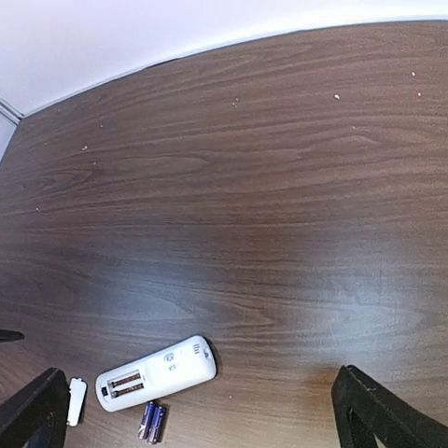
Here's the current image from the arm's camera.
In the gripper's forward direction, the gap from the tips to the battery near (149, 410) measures 120 mm.
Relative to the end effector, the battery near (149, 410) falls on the left.
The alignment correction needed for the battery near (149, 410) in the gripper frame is 50 mm left and 204 mm down.
